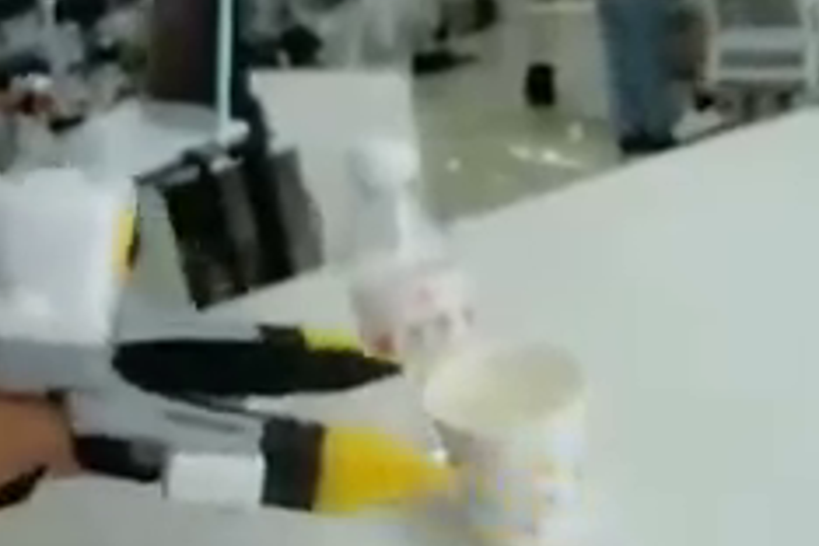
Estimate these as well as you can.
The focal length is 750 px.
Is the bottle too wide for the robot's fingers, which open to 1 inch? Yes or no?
yes
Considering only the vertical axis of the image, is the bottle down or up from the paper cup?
up
